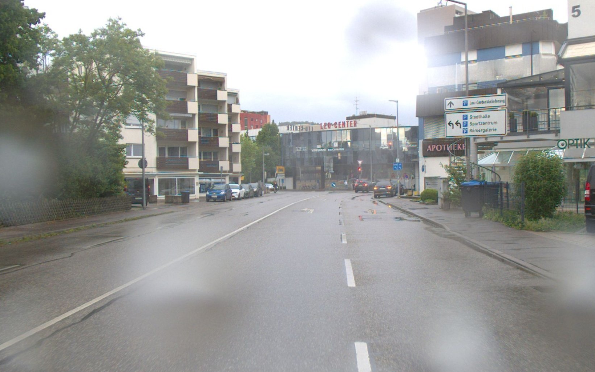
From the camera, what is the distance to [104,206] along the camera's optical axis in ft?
97.4

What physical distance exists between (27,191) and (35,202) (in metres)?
0.61

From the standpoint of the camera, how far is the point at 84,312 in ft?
22.5

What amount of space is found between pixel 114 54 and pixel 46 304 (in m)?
21.0

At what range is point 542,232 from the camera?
53.0ft

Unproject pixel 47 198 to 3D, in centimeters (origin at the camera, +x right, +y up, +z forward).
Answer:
(-1112, -50, 2639)

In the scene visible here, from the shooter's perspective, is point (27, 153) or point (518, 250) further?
point (27, 153)

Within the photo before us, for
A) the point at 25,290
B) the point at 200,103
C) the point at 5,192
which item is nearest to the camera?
the point at 25,290

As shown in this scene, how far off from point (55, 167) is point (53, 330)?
2046 centimetres

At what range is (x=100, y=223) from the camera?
24.8 m

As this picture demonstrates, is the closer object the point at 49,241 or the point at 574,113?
the point at 49,241

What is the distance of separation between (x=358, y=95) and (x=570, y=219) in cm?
929

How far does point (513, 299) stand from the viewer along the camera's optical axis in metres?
7.71

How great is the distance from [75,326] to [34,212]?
18.4 metres

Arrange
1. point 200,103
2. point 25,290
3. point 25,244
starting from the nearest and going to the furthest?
point 25,290 < point 25,244 < point 200,103

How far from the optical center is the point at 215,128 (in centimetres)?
7452

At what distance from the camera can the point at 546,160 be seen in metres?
18.2

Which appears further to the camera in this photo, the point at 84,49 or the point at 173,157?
the point at 173,157

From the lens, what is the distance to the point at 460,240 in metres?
15.2

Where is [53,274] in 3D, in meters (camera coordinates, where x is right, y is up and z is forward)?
(-4.33, -1.49, 10.57)

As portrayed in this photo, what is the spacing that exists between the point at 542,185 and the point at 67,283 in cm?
1424

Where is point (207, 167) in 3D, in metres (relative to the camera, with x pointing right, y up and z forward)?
(-10.80, 2.10, 71.20)

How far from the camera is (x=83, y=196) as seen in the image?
30.1 m
